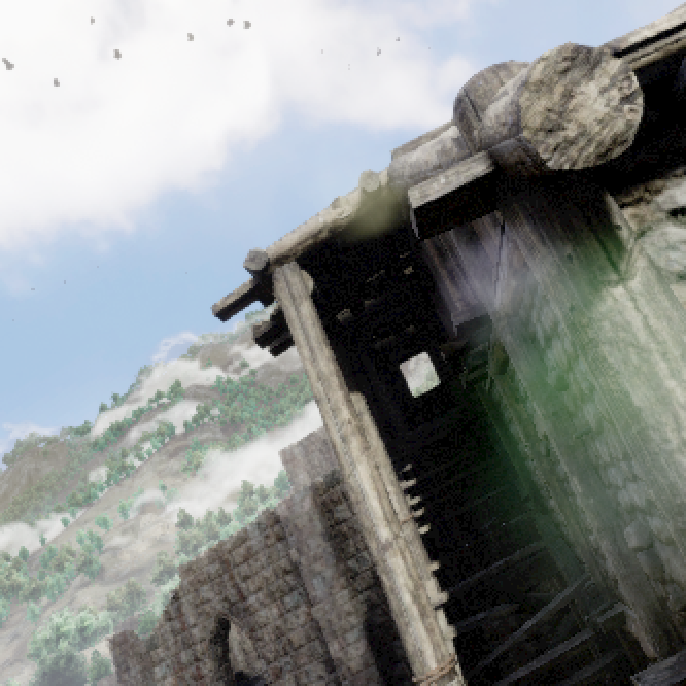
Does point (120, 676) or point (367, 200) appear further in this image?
point (120, 676)

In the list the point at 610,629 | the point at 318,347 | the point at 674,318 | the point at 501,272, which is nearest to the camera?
the point at 674,318

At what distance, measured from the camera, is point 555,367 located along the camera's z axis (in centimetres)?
491

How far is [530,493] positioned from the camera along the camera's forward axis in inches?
392

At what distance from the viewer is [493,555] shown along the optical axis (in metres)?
12.0

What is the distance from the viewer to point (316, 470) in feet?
148

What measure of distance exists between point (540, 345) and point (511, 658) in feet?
47.7

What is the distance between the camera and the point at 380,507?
8004 mm

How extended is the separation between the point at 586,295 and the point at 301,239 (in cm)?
631

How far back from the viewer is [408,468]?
39.2 ft

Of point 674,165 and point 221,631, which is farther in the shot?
point 221,631

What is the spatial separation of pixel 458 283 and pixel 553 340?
372 cm

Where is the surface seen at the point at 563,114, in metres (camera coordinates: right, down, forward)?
(0.96, -0.99, 2.64)

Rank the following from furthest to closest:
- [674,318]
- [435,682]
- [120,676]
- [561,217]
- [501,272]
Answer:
[120,676] > [435,682] > [501,272] > [561,217] > [674,318]

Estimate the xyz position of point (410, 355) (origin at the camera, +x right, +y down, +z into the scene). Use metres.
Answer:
(1.64, 0.20, 15.35)

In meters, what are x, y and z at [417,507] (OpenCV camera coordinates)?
(1.41, 2.84, 12.36)

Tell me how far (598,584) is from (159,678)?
20347mm

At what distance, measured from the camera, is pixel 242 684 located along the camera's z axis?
2784 cm

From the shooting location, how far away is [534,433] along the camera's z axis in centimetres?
758

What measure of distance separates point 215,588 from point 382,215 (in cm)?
1684

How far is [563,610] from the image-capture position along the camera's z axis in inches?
543

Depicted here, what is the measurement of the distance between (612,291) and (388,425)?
990cm
